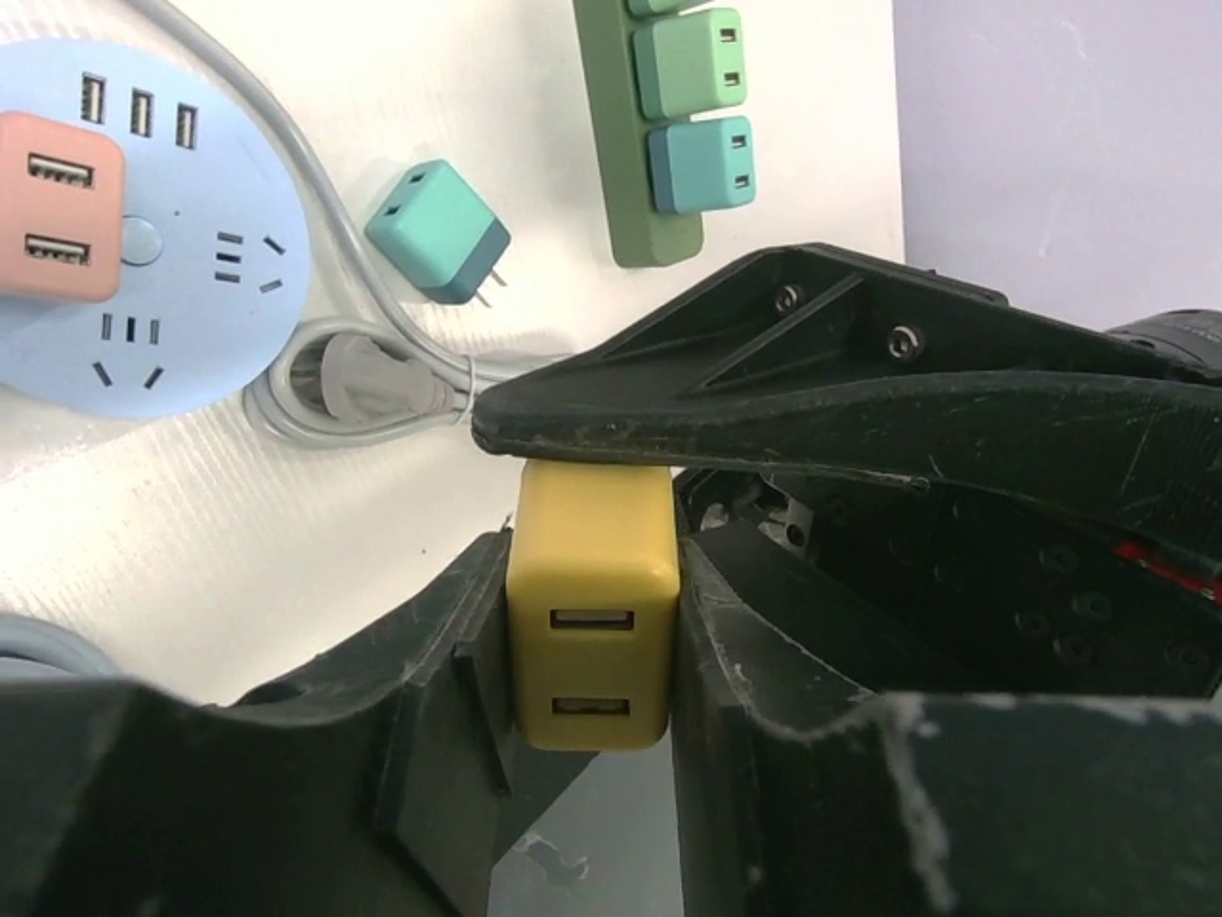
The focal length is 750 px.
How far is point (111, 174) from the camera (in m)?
0.176
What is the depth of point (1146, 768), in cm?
3.1
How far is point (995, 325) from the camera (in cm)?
12.6
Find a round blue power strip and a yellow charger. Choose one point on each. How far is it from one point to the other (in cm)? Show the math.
Round blue power strip: pixel (210, 325), depth ~ 23.9 cm
Yellow charger: pixel (592, 650), depth ~ 11.4 cm
Offset across the image ~ 14.7 cm
Depth offset = 23.9 - 11.4 = 12.5 cm
Total distance = sqrt(offset across the image**2 + depth offset**2) = sqrt(14.7**2 + 12.5**2) = 19.3 cm
